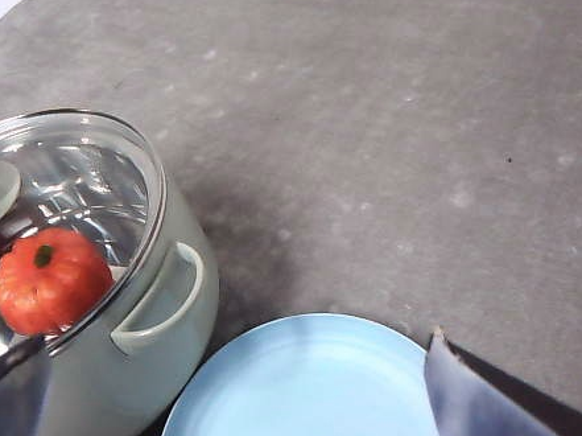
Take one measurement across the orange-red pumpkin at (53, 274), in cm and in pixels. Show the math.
Physical span ≈ 7.9 cm
Opposite edges: (3, 320), (91, 241)
Apparent span = √((91 - 3)² + (320 - 241)²) = 118 px
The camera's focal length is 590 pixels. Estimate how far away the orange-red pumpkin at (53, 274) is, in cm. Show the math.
Distance = focal length · physical span / apparent span = 590 · 7.9 / 118 = 39.5 cm
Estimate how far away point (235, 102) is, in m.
0.647
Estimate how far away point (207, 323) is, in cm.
41.5
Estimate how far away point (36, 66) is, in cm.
81.5
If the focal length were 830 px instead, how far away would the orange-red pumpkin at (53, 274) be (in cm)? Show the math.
Distance = focal length · physical span / apparent span = 830 · 7.9 / 118 = 55.6 cm
